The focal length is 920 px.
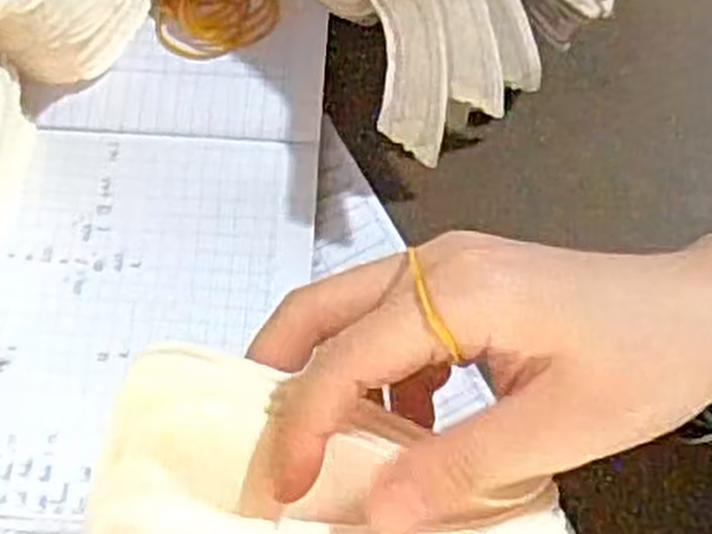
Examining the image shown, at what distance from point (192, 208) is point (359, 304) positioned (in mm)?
153

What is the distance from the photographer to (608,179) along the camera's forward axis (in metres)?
0.435

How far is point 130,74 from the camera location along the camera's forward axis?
0.417 metres

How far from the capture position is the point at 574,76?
44.2 cm

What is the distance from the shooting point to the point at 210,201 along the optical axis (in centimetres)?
40.5

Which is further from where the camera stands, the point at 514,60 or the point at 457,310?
the point at 514,60

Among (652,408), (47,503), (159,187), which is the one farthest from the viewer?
(159,187)

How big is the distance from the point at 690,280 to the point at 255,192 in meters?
0.191

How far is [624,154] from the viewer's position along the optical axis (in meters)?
0.438

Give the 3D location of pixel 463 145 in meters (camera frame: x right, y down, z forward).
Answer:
(0.049, -0.056, 0.425)

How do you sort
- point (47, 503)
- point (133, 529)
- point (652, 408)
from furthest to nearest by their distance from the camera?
point (47, 503)
point (652, 408)
point (133, 529)

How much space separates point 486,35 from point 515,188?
76mm

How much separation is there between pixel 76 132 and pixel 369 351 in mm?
221

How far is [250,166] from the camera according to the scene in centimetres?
40.8

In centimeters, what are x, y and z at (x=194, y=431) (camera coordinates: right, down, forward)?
(-4.4, 4.5, 25.2)

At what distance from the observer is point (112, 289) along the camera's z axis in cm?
39.2

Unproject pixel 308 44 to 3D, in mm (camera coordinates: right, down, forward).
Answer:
(-23, -105, 431)

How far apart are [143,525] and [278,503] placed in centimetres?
4.3

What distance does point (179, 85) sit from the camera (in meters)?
0.418

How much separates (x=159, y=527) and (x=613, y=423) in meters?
0.121

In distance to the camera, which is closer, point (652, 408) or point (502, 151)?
point (652, 408)

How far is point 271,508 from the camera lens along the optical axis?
10.14 inches

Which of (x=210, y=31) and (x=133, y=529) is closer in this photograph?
(x=133, y=529)
